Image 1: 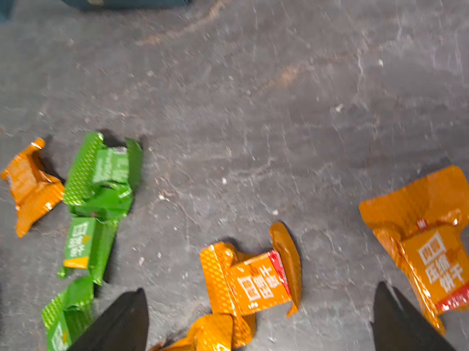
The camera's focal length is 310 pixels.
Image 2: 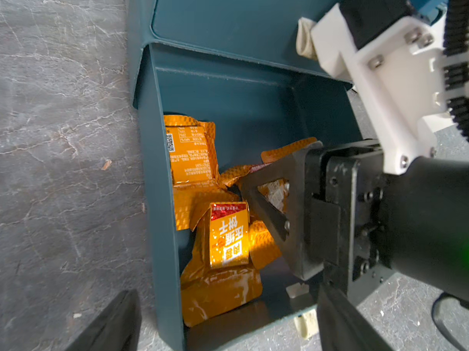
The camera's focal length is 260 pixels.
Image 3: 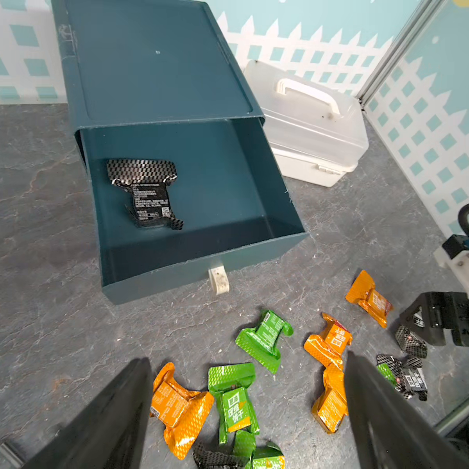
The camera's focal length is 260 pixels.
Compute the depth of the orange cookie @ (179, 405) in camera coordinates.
32.5 centimeters
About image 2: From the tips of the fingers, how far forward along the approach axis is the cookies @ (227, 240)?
7.5 centimeters
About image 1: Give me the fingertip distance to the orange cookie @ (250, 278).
13.3 centimeters
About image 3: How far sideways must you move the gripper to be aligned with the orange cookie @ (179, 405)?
left by 8.1 centimeters
